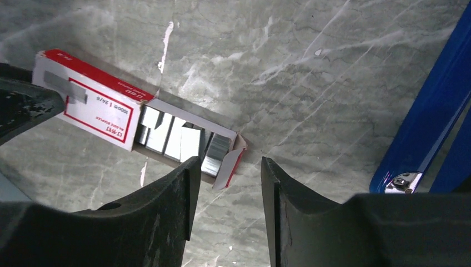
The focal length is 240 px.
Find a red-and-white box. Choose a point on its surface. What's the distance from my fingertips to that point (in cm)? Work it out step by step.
Where the fingertips would meet: at (230, 162), depth: about 14.9 cm
Red-and-white box: at (103, 100), depth: about 14.5 cm
Ahead = object depth - fingertip depth = 14.5 - 14.9 = -0.4 cm
Right of the fingertips: about -7.7 cm
Down from the fingertips: about -3.8 cm
Distance = sqrt(ahead^2 + right^2 + down^2) = sqrt((-0.4)^2 + (-7.7)^2 + (-3.8)^2) = 8.6 cm
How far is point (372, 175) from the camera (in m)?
0.16
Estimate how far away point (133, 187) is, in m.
0.19
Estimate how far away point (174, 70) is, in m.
0.15
